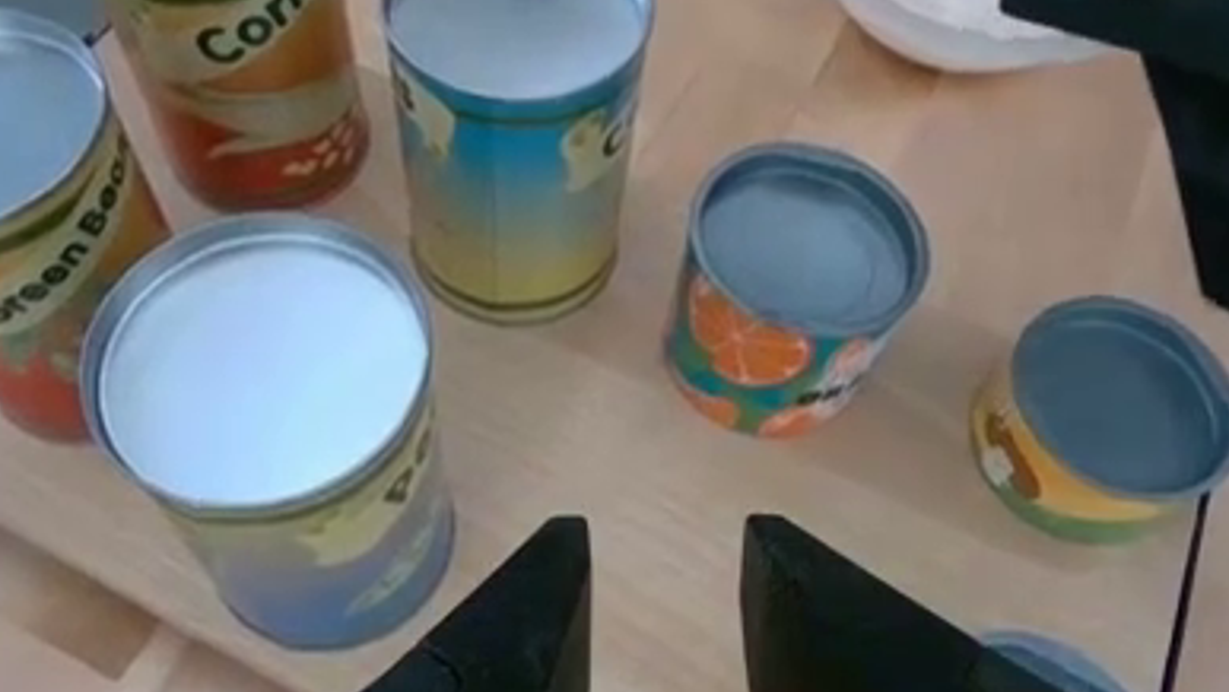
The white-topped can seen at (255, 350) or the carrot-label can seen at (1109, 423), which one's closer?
the white-topped can

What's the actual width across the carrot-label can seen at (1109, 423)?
7.2cm

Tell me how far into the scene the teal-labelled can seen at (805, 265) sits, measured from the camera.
28.2cm

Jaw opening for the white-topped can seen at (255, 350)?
6.2cm

